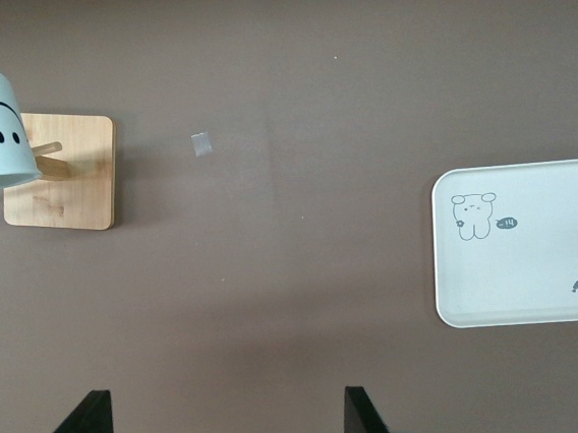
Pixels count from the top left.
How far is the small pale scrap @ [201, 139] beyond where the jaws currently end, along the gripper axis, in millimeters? 407 millimeters
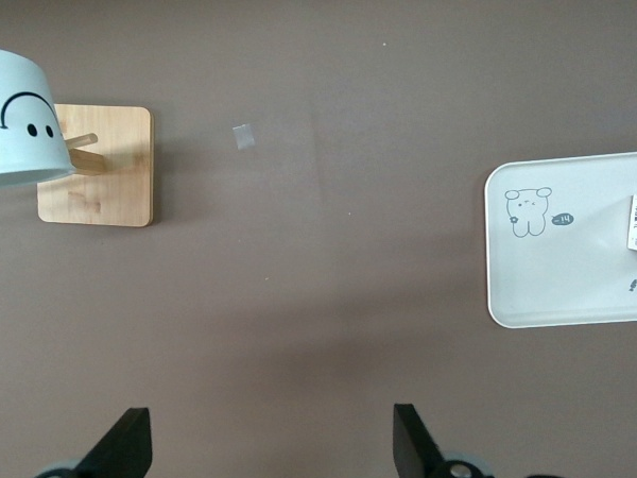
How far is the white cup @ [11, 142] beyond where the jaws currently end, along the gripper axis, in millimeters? 138 millimeters
